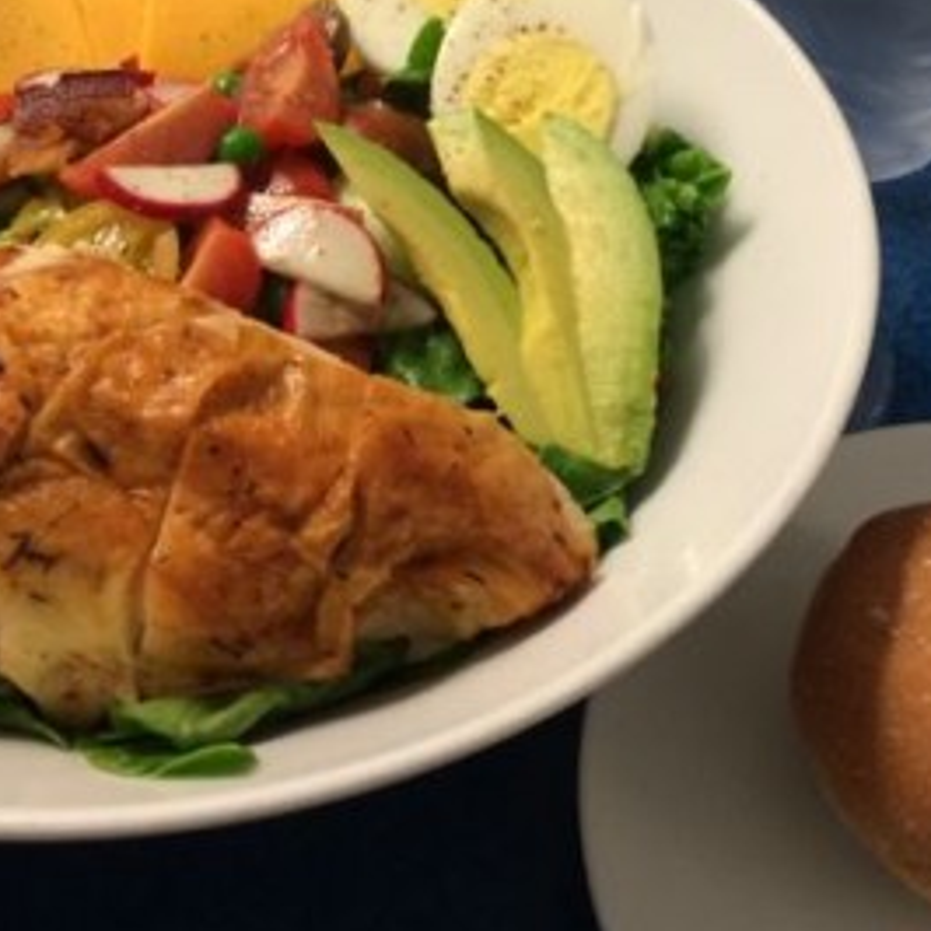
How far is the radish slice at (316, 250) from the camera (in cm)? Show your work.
Edges: (246, 218), (384, 270)
Actual size ≈ 2.8 cm
Size in pixels = √((384 - 246)² + (270 - 218)²) = 147 px
Focal length ≈ 1620 px
Depth = focal length × actual size / size in pixels = 1620 × 2.8 / 147 = 30.9 cm
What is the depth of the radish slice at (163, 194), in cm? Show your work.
Edges: (103, 190), (243, 186)
Actual size ≈ 2.7 cm
Size in pixels = √((243 - 103)² + (190 - 186)²) = 140 px
Depth = focal length × actual size / size in pixels = 1620 × 2.7 / 140 = 31.2 cm
